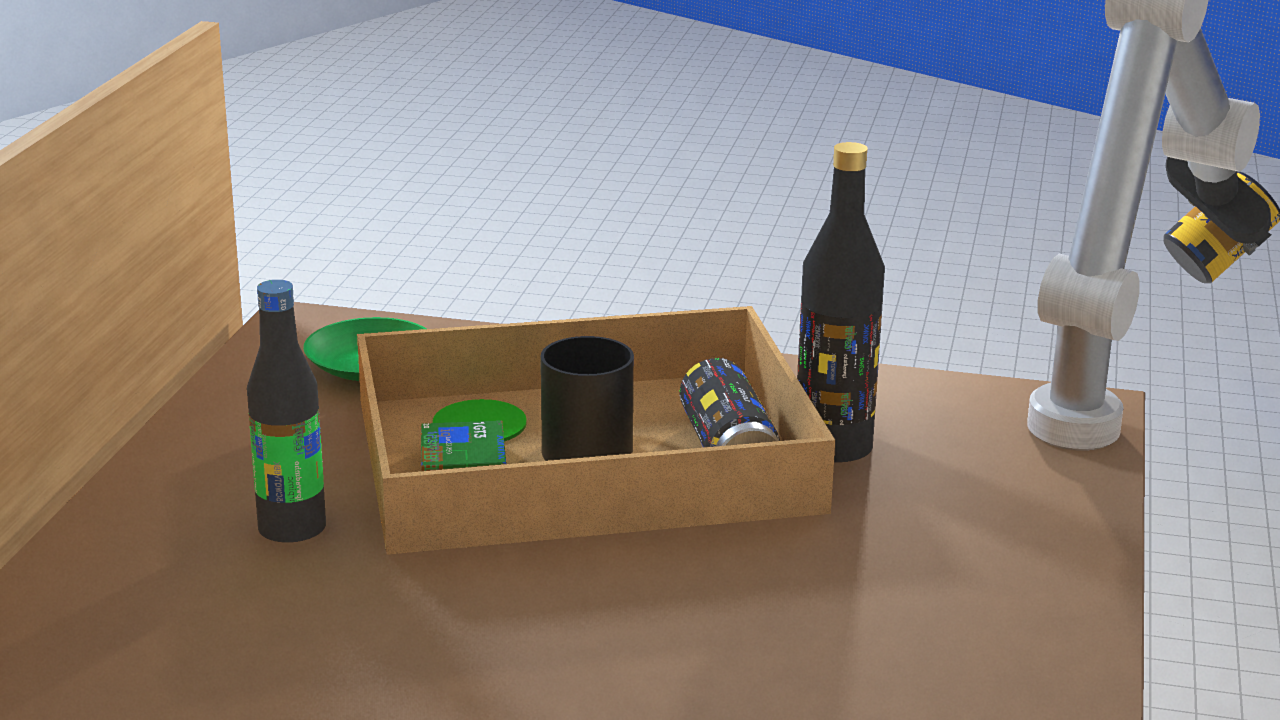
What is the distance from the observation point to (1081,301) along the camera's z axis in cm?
188.4

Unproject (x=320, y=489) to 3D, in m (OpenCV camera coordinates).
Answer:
(-0.280, 0.113, 1.768)

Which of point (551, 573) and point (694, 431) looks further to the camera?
point (694, 431)

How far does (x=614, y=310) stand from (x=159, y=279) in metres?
1.774

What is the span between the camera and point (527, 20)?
18.193ft

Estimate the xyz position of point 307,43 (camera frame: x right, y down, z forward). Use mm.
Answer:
(-877, -835, 5323)

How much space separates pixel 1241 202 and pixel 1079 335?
1.087 ft

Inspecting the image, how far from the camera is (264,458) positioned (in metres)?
1.735

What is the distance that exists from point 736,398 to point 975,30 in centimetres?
331.7

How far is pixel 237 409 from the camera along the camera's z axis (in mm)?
1998

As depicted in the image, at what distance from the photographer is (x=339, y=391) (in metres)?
2.037

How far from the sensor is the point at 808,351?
6.166 ft

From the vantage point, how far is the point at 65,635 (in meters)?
1.630

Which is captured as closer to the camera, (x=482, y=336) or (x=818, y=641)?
(x=818, y=641)

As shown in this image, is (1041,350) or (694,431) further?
(1041,350)

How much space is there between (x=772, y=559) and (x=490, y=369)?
41.3cm

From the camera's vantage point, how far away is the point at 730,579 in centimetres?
171.9
